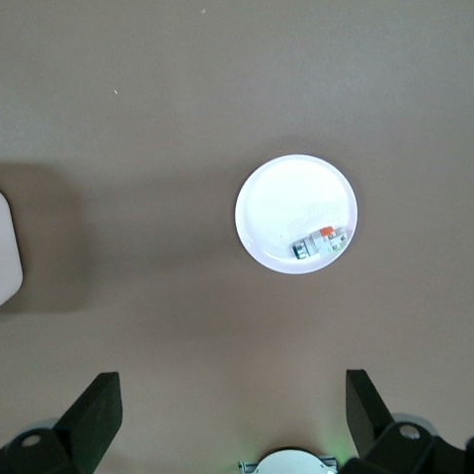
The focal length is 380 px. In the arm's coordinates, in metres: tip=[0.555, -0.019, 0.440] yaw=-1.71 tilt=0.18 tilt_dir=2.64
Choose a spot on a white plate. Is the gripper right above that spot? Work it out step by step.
White plate: at (281, 203)
Spot straight below the gripper: (266, 197)
Offset right in the image ≈ 0.023 m
Offset up in the image ≈ -0.010 m
Image right, in the arm's axes = (cos(yaw), sin(yaw)) = (cos(-1.71), sin(-1.71)) = (-0.139, -0.990)
Image up, in the arm's axes = (-sin(yaw), cos(yaw)) = (0.990, -0.139)
Move = offset right × image right + offset up × image up = 0.023 × (-0.139, -0.990) + (-0.010) × (0.990, -0.139) = (-0.013, -0.021) m
Goal = tip + move = (0.555, -0.019) + (-0.013, -0.021) = (0.542, -0.040) m
Distance to move = √((-0.013)² + (-0.021)²) = 0.025 m
Lined up (within 0.02 m)? 0.025 ≥ 0.02, so no
